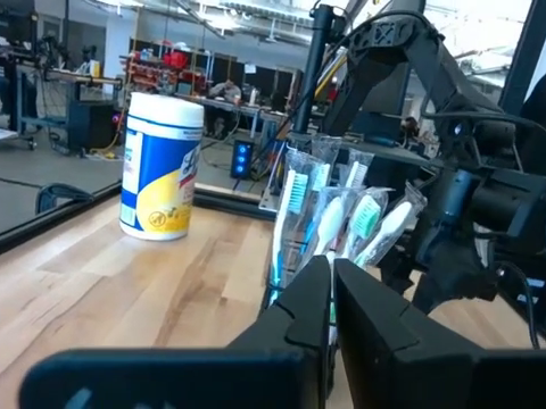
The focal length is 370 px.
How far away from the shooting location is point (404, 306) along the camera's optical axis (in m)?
0.072

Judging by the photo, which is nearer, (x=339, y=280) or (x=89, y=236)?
(x=339, y=280)

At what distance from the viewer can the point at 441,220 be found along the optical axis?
0.366 m

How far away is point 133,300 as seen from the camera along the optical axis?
15.91 inches

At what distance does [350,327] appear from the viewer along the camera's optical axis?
84 mm

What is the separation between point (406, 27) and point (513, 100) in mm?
312

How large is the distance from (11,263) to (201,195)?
0.358 m

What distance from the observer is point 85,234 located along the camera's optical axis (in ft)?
1.725

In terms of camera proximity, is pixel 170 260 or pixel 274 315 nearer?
pixel 274 315

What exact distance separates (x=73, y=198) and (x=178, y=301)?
0.297 meters

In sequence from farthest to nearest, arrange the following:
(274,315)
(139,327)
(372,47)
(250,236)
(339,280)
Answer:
(250,236)
(372,47)
(139,327)
(339,280)
(274,315)

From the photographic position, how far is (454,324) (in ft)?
1.515

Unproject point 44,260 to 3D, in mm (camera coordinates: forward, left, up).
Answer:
(446, 266, -66)

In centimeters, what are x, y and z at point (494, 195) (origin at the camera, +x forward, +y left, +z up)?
(34.7, -21.8, 0.8)

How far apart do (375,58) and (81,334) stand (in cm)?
50.7

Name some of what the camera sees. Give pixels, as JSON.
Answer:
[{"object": "station", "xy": [322, 232]}]

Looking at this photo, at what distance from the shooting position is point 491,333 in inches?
17.89

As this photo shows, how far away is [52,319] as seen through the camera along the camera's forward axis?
1.166ft
